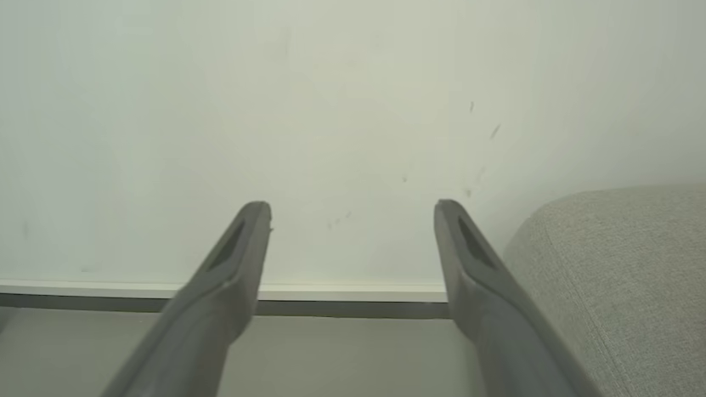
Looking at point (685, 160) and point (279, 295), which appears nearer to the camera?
point (685, 160)

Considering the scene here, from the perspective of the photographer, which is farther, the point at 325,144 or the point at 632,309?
the point at 325,144

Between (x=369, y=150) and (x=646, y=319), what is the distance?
1.246 ft

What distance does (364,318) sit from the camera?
72.4 cm

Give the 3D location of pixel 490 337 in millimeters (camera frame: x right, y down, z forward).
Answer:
(24, 25, 71)

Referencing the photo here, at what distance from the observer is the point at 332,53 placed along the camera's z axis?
51.5 centimetres

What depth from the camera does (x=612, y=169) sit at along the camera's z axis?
21.09 inches

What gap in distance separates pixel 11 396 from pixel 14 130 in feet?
1.415

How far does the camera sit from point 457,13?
1.548 feet

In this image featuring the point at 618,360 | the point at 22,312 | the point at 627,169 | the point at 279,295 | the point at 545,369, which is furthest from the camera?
the point at 22,312

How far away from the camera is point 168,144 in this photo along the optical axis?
612mm

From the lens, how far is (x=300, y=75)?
1.751 ft

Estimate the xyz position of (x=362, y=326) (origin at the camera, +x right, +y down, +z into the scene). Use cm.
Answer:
(1.7, 22.3, 71.2)

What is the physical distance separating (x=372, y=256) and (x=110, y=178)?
433 mm

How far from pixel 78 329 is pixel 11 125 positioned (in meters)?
0.385

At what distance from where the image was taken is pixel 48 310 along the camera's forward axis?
0.822 metres

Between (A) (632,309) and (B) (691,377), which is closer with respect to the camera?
(B) (691,377)

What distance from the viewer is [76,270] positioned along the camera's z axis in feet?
2.534

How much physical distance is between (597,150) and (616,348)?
33.4cm

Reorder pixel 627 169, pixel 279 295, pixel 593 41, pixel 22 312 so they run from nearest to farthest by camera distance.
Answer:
pixel 593 41 → pixel 627 169 → pixel 279 295 → pixel 22 312

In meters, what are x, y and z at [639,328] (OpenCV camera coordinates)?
(0.198, 0.090, 0.272)

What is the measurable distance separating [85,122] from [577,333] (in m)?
0.679

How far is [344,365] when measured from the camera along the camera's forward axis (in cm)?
65.3
